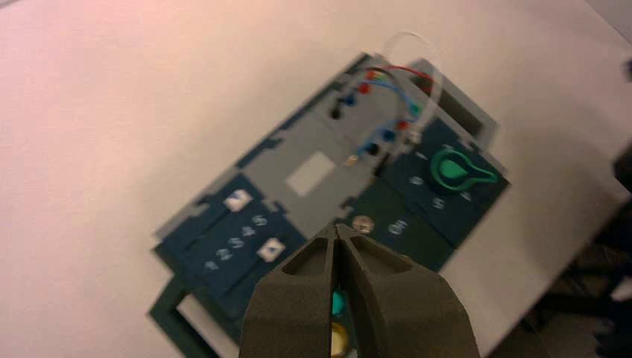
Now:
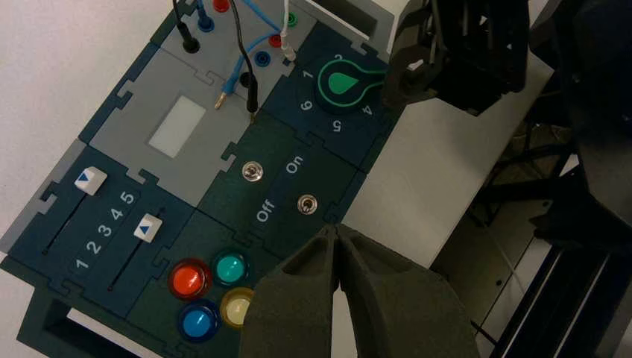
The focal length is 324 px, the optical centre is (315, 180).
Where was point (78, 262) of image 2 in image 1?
[209, 263]
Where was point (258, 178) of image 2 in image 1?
[366, 231]
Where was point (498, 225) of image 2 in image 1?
[550, 334]
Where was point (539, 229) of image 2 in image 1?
[604, 348]
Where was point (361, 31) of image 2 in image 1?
[468, 131]
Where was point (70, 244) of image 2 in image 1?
[207, 247]
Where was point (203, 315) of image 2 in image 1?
hidden
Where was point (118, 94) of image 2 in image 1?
[272, 137]
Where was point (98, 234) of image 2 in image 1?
[229, 245]
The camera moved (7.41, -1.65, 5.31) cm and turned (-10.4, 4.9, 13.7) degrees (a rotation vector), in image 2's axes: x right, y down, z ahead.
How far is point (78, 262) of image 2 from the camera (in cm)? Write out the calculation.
Same point in image 1: (209, 263)
Lens distortion: small
Without the rotation = (209, 263) rotated by (10.4, -4.9, -13.7) degrees = (198, 230)
Disparity in x = 198 − 78 = 120 px
Pixels from centre = 198 − 315 = -117 px
Depth = (focal length × move right − pixels from centre × move ahead) ÷ disparity = (324 × 7.41 − (-117) × 5.31) ÷ 120 = (2400.84 − (-621.27)) ÷ 120 = 3022.11 ÷ 120 = 25.2 cm
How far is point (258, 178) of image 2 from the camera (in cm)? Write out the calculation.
Same point in image 1: (366, 231)
Lens distortion: small
Without the rotation = (366, 231) rotated by (10.4, -4.9, -13.7) degrees = (341, 162)
Disparity in x = 341 − 258 = 83 px
Pixels from centre = 341 − 315 = 26 px
Depth = (focal length × move right − pixels from centre × move ahead) ÷ disparity = (324 × 7.41 − 26 × 5.31) ÷ 83 = (2400.84 − 138.06) ÷ 83 = 2262.78 ÷ 83 = 27.3 cm
